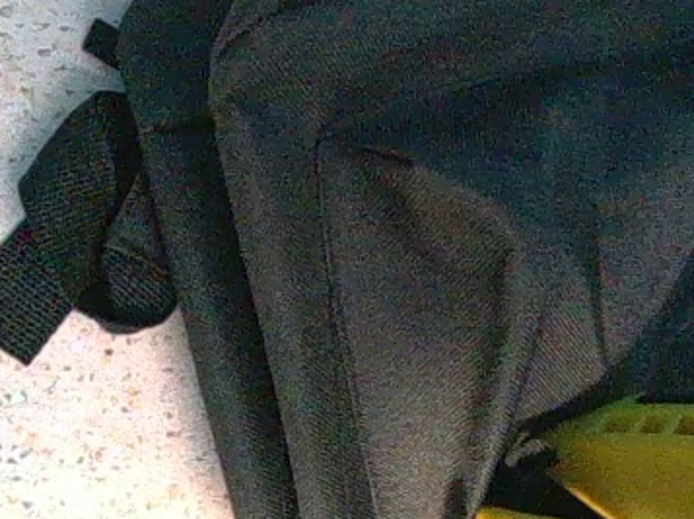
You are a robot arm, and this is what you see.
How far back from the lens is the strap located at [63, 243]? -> roughly 19.4 cm
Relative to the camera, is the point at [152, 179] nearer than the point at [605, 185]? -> yes
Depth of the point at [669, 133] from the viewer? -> roughly 25.0 cm
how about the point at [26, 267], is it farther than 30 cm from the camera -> no
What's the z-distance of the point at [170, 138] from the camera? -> roughly 19.6 cm
